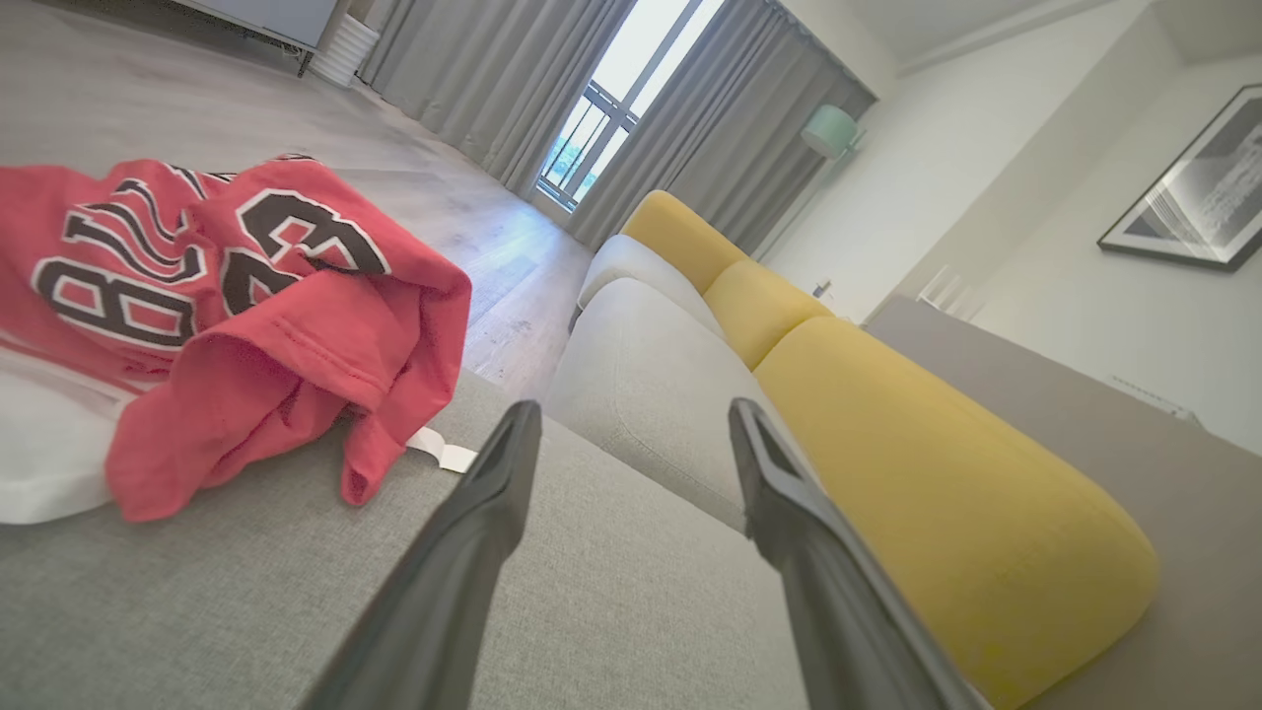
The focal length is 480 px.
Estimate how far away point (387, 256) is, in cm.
23.9
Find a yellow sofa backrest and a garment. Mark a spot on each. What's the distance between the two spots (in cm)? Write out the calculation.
Yellow sofa backrest: at (970, 509), depth ≈ 77.7 cm
Garment: at (230, 287), depth ≈ 20.7 cm
Difference across the image ≈ 77.6 cm
Depth difference = 77.7 − 20.7 = 57.0 cm
Distance = √(difference across the image² + depth difference²) = √(77.6² + 57.0²) = 96.3 cm
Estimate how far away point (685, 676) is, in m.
0.280
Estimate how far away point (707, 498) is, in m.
0.671
